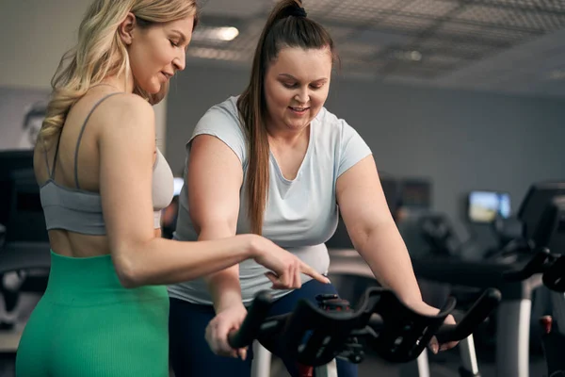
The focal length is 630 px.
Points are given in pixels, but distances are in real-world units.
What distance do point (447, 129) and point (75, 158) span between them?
859 centimetres

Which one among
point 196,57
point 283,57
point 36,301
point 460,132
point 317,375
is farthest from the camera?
point 460,132

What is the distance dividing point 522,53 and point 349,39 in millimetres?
1970

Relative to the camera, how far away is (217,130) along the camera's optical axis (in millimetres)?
1317

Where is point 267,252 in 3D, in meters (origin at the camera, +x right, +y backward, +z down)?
(-0.02, -1.02, 0.10)

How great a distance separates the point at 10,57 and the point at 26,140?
1.66 feet

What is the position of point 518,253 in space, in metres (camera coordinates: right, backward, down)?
(2.02, -5.39, 0.55)

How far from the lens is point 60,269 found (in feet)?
3.68

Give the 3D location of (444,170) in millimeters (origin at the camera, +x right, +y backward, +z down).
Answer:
(2355, -9109, -266)

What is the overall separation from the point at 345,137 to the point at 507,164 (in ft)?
28.1

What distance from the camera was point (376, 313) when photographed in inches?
37.7

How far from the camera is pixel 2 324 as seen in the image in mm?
4051

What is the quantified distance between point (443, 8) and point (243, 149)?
14.9 feet

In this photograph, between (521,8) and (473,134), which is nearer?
(521,8)

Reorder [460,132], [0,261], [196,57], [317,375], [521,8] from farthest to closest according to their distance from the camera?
[460,132] > [196,57] > [521,8] > [0,261] > [317,375]

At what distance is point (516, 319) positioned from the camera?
2672 mm

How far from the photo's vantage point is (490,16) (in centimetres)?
555

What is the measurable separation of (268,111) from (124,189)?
50 cm

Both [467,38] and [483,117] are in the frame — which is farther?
[483,117]

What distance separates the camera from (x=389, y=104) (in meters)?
8.86

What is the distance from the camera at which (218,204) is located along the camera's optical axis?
1223 mm

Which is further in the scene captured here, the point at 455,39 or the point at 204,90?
the point at 204,90

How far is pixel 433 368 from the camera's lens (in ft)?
13.4
